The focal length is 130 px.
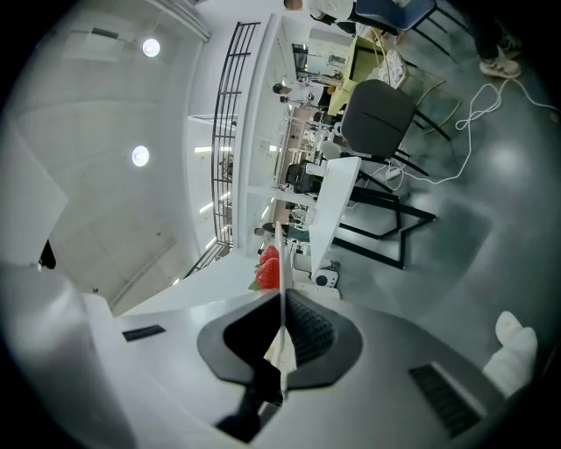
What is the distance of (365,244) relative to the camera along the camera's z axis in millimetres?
1468

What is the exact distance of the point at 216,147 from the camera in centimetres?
373.5

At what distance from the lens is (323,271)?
1.960 metres

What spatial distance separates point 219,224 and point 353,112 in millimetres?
5243

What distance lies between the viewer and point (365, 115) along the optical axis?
0.502 m

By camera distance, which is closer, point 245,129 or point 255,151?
point 245,129

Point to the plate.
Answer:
(281, 255)

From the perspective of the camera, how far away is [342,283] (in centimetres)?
178.4

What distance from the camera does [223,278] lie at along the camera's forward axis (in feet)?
7.011

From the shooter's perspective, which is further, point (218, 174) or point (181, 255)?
point (181, 255)

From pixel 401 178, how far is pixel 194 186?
6.972m

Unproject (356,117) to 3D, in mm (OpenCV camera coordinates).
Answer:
(378, -554, 523)

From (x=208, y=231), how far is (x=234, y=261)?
578.1 cm

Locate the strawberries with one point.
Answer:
[266,266]

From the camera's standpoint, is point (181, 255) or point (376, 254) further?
point (181, 255)

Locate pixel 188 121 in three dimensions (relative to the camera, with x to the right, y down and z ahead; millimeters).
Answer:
(-3299, -3586, 3291)

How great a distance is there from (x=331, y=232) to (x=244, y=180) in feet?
11.975

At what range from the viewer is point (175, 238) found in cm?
488.8

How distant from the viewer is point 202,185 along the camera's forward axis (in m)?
5.853
